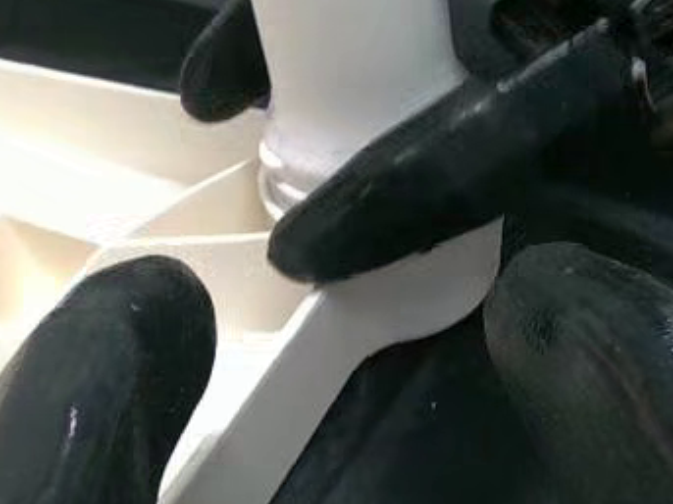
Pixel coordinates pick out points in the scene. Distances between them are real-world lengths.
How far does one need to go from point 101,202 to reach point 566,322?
0.492 ft

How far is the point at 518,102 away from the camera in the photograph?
0.431 ft

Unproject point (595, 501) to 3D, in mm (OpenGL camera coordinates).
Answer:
(24, -23, -76)

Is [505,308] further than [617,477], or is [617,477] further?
[505,308]

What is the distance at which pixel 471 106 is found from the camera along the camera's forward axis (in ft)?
0.434

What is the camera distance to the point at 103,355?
0.069 meters

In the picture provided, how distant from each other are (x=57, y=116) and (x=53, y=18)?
70 mm

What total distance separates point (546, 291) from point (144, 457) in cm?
4.5

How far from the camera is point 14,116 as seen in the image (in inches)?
8.90

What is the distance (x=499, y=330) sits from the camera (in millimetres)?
103

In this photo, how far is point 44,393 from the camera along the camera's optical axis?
65 millimetres

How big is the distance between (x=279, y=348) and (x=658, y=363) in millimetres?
79

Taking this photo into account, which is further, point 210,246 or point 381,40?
point 210,246

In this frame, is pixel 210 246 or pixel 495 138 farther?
pixel 210 246

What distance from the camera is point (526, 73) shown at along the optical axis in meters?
0.132

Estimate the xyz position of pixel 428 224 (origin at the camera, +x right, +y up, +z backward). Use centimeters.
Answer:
(1.6, 0.5, -13.9)

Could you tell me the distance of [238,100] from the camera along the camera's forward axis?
18.2 cm

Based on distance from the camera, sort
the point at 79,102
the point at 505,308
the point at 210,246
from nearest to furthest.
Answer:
the point at 505,308, the point at 210,246, the point at 79,102

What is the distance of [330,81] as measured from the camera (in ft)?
0.453

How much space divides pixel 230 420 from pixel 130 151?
10.6cm

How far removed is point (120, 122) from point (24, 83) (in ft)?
0.117

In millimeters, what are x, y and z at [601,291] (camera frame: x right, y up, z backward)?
(26, -4, -79)

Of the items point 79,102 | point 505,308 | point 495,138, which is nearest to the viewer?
point 505,308
